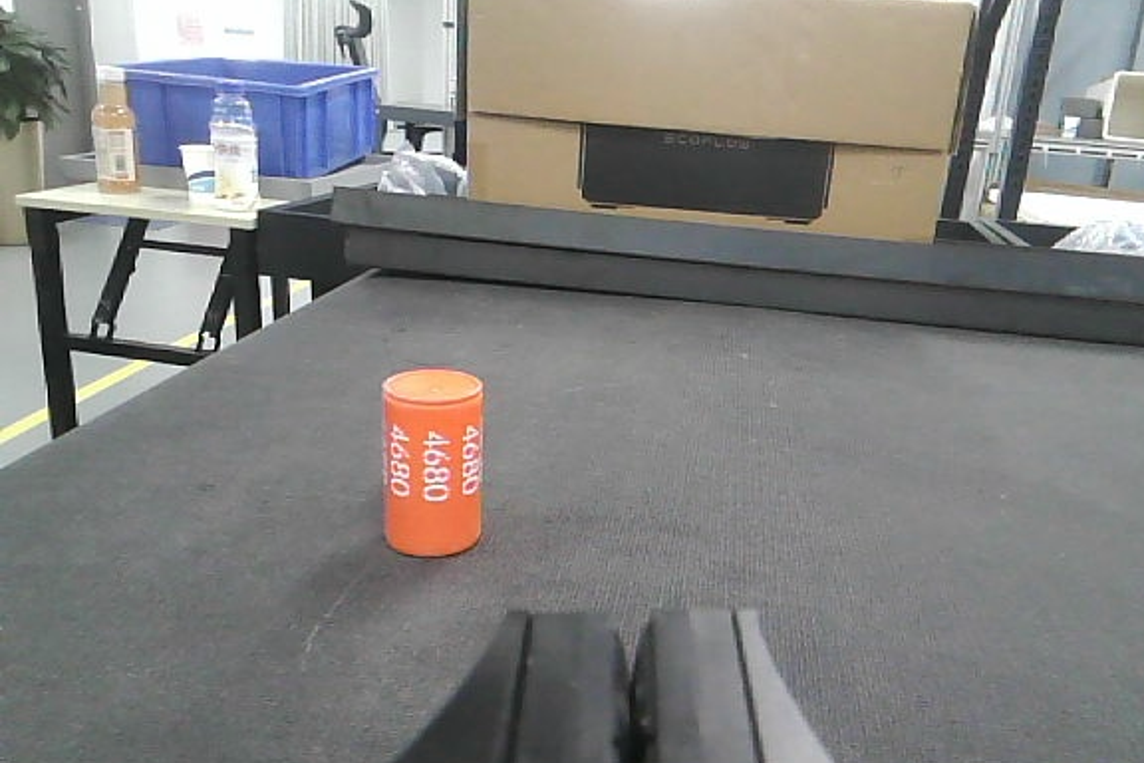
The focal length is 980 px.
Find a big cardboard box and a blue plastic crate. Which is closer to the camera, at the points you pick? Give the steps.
Big cardboard box: at (717, 104), depth ≈ 93.4 cm
Blue plastic crate: at (298, 126), depth ≈ 161.9 cm
Depths: 93.4 < 161.9
Closer to the camera: big cardboard box
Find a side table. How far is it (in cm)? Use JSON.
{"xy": [120, 205], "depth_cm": 151.0}
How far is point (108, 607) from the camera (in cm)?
41.3
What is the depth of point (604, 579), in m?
0.458
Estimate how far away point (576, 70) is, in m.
0.936
